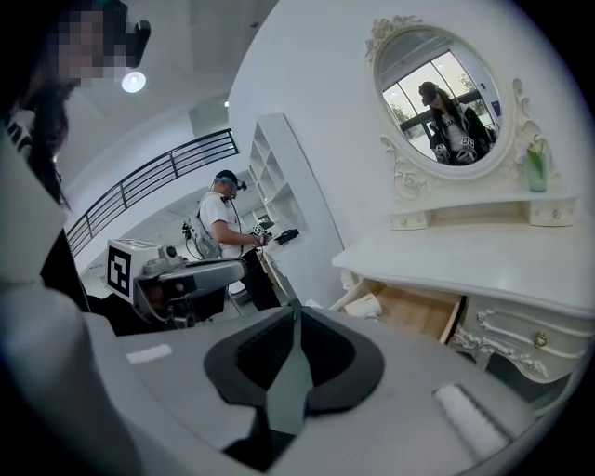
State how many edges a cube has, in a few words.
Twelve edges
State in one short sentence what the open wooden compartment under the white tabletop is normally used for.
A drawer is normally used for storing small belongings.
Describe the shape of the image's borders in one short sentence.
The wide-angle view is curved and fades to black at the corners.
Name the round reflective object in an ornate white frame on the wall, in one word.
Mirror
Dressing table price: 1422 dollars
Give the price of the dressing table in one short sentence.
The dressing table costs 1422 dollars.
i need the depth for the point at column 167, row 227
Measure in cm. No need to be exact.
318 centimeters
